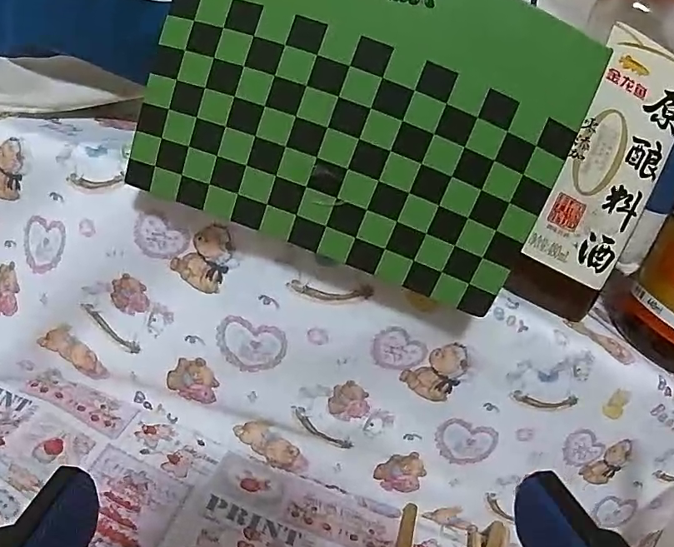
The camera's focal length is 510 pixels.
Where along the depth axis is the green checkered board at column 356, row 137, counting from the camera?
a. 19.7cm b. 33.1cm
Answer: a
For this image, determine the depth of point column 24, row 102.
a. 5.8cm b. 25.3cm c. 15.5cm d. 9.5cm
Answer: b
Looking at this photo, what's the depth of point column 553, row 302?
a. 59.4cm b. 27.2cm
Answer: b
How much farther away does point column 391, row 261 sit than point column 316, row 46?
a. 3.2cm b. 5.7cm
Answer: a
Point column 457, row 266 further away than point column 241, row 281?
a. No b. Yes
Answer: a
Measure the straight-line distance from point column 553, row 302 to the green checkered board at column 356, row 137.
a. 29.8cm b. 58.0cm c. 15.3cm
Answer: c
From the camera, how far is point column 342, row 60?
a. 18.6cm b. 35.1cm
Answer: a
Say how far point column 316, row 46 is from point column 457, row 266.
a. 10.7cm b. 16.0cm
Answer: a
